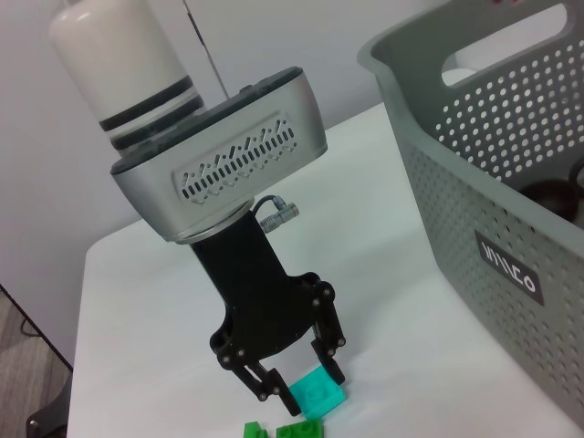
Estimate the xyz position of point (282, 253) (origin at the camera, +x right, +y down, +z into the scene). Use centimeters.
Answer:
(-1.6, 3.3, 56.9)

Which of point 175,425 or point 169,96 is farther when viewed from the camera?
point 175,425

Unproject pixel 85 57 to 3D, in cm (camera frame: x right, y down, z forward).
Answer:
(-10.3, -7.9, 27.1)

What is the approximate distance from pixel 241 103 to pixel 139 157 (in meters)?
0.057

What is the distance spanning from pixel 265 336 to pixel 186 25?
0.501 metres

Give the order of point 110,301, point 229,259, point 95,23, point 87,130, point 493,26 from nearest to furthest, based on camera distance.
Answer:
1. point 95,23
2. point 229,259
3. point 493,26
4. point 110,301
5. point 87,130

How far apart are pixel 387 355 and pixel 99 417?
0.253 m

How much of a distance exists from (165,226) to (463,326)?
234mm

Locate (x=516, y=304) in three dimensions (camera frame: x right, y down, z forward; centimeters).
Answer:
(12.1, 4.6, 30.9)

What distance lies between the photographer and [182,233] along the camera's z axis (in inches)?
11.44

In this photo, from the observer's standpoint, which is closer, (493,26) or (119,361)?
(493,26)

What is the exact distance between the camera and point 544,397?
339 millimetres

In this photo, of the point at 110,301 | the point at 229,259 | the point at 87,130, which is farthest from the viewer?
the point at 87,130

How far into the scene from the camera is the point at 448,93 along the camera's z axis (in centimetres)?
43.0

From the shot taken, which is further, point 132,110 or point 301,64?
point 301,64

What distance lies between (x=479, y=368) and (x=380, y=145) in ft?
1.193

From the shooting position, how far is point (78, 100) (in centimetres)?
70.7

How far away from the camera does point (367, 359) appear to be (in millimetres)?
415

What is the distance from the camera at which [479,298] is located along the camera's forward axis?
1.206 feet

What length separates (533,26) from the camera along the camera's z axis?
0.657 metres

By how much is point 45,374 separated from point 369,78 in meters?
1.552

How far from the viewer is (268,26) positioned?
2.411 ft

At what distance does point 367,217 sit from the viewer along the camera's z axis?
1.848 feet
